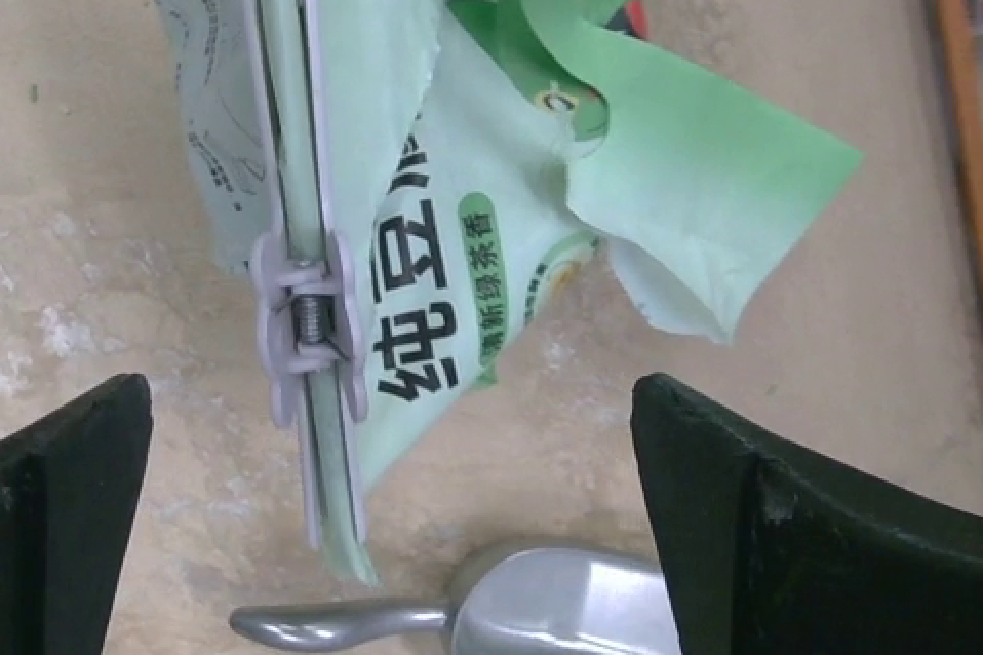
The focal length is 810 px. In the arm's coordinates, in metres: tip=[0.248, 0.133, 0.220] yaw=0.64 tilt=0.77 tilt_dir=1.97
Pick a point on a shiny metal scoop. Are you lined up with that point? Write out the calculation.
Shiny metal scoop: pixel (561, 623)
Where the gripper would land if lowered vertically: (358, 350)
Offset right in the picture ≈ 0.132 m
Offset up in the picture ≈ -0.181 m
Picture right, in the arm's axes = (cos(yaw), sin(yaw)) = (cos(0.64), sin(0.64)) = (0.802, 0.597)
Picture up, in the arm's axes = (-sin(yaw), cos(yaw)) = (-0.597, 0.802)
Move = offset right · picture right + offset up · picture up = 0.132 · (0.802, 0.597) + (-0.181) · (-0.597, 0.802) = (0.214, -0.066) m
Goal = tip + move = (0.248, 0.133) + (0.214, -0.066) = (0.462, 0.067) m
Length of the move = √(0.214² + (-0.066)²) = 0.224 m
Lined up (within 0.02 m)? 0.224 ≥ 0.02, so no
